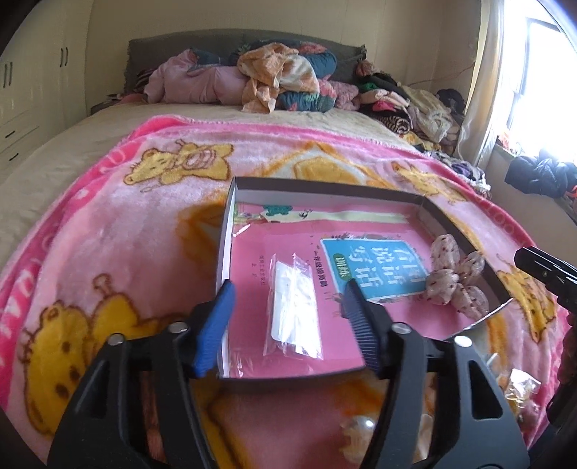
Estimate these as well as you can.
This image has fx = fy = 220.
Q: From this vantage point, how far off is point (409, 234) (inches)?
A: ~11.2 in
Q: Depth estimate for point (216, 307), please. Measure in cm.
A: ~9.2 cm
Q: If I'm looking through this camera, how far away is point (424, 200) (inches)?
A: ~12.5 in
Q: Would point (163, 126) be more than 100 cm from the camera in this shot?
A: nope
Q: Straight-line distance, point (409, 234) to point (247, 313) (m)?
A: ~0.244 m
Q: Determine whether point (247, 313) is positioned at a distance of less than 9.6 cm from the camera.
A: nope
